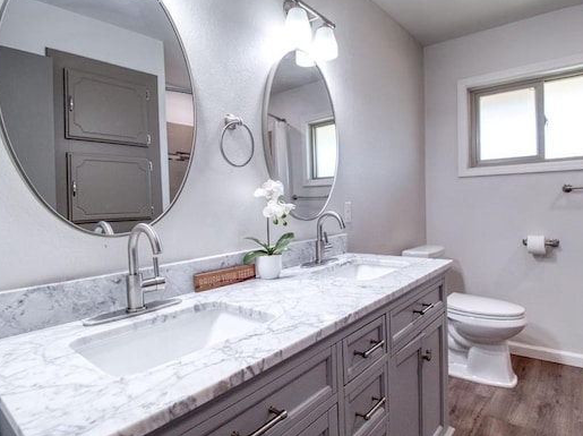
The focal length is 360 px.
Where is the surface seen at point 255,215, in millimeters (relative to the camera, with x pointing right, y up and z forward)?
(-147, 9, 1467)

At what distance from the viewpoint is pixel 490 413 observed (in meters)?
1.91

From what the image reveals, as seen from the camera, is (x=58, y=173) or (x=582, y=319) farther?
(x=582, y=319)

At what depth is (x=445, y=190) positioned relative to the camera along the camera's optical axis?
2958mm

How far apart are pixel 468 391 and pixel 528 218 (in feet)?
4.27

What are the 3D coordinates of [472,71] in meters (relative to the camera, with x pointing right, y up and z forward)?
(1.41, 1.14, 2.81)

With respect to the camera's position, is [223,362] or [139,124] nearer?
[223,362]

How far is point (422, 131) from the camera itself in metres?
3.00

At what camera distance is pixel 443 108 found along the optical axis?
9.69 ft

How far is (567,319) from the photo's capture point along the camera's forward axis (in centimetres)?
249

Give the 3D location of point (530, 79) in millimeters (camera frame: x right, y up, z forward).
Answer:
(1759, 1017, 2663)

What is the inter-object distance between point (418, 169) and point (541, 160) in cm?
84

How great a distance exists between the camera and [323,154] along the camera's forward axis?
185 cm

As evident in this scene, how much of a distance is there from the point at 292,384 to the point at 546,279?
2.57 metres

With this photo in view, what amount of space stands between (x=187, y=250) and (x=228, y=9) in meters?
0.92

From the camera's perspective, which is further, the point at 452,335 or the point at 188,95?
the point at 452,335

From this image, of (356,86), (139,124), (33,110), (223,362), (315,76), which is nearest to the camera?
(223,362)

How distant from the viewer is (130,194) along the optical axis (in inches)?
42.1

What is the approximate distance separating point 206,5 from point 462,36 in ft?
7.71

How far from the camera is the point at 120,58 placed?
3.51 feet

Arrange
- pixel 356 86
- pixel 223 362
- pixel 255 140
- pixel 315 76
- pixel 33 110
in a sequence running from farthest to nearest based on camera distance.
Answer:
1. pixel 356 86
2. pixel 315 76
3. pixel 255 140
4. pixel 33 110
5. pixel 223 362

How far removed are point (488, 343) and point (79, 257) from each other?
228 centimetres

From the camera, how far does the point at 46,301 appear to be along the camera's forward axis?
862 mm
